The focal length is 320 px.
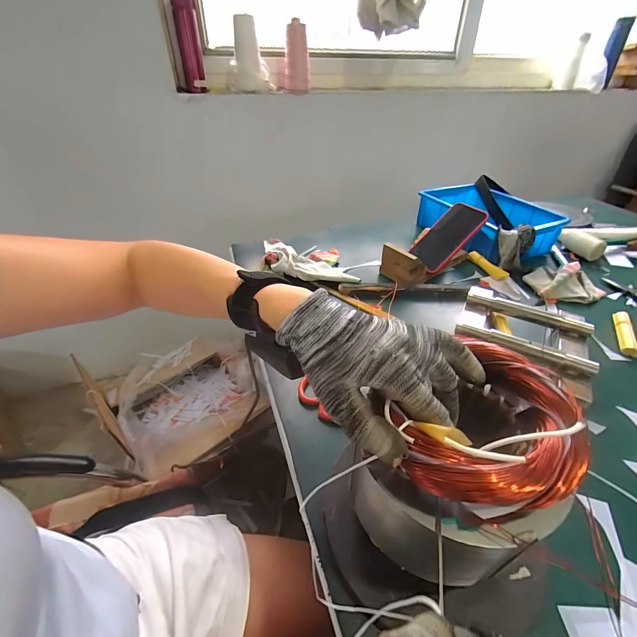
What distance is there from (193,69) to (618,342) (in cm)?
110.8

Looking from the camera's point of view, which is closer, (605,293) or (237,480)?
(605,293)

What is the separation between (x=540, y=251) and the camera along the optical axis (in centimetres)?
71.5

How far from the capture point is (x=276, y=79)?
95.3cm

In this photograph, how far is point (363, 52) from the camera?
0.974 meters

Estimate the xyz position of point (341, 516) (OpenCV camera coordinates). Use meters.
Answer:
(0.022, 0.190, 0.311)

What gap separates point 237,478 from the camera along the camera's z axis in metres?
1.020

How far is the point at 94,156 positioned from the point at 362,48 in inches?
52.00

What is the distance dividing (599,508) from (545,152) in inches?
65.04

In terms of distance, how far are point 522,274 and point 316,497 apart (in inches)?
23.70

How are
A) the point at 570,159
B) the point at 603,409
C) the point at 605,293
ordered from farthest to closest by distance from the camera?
the point at 570,159 → the point at 605,293 → the point at 603,409

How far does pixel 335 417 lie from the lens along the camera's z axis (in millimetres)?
211

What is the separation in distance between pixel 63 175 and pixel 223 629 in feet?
6.492

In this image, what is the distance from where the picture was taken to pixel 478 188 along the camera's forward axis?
872 mm

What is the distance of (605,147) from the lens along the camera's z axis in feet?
4.802

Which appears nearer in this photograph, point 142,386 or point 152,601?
point 152,601

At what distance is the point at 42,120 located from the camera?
1.437 m

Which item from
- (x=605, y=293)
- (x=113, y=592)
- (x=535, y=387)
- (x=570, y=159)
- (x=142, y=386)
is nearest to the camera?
(x=535, y=387)

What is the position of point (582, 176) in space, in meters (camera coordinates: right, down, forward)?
(1.277, -0.686, 1.568)

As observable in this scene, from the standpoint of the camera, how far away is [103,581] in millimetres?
322

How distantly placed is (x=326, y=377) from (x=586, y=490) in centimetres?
33.1

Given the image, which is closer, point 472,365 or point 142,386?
point 472,365

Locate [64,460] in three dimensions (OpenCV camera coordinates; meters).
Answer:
(-0.380, 0.213, 0.489)
